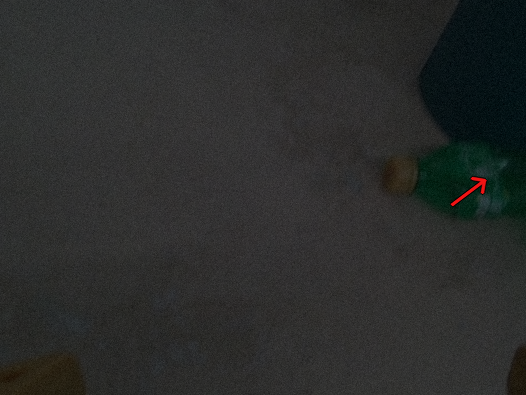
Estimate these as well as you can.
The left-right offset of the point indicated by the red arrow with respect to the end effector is 0.154 meters to the right.
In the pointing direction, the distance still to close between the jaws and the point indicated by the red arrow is 0.248 meters.
